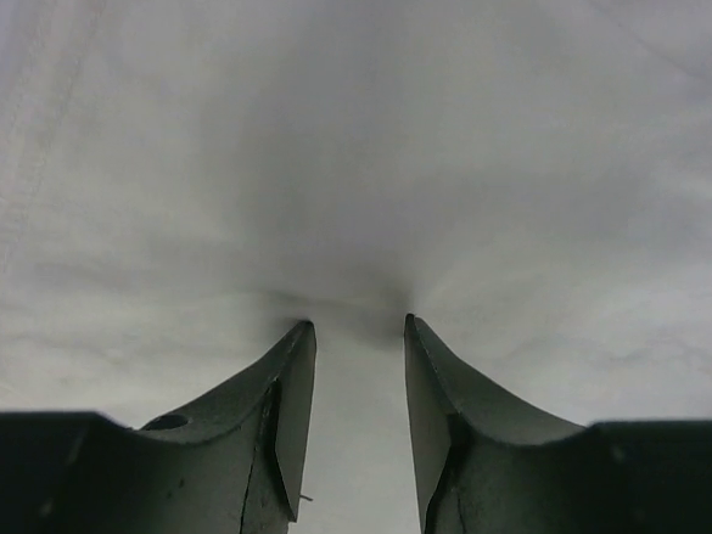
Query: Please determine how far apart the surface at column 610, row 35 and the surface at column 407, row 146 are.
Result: Somewhere around 5.7 cm.
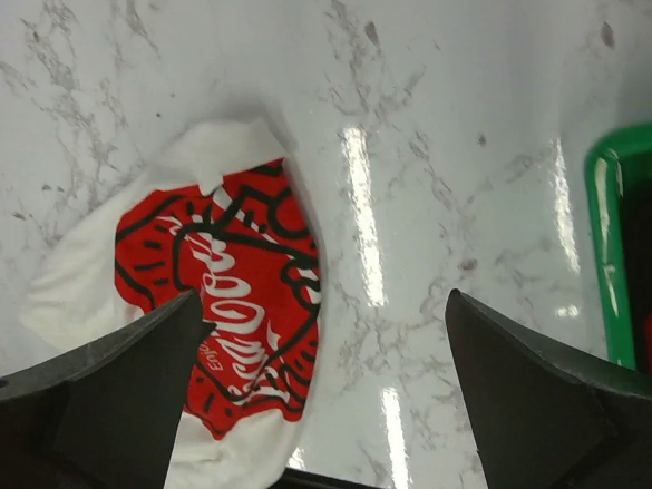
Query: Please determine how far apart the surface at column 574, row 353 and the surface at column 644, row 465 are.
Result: Somewhere around 3.5 cm.
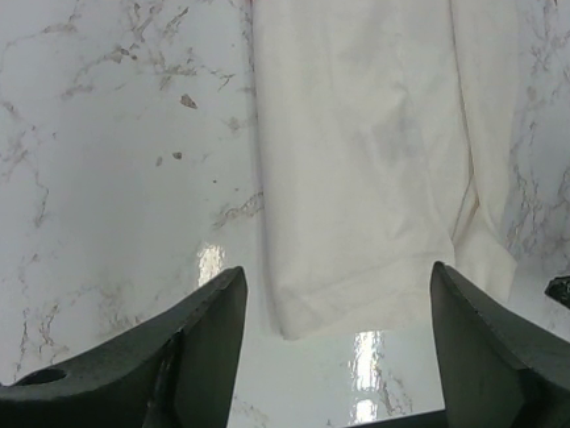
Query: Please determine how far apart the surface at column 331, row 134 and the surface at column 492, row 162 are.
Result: Somewhere around 16.7 cm.
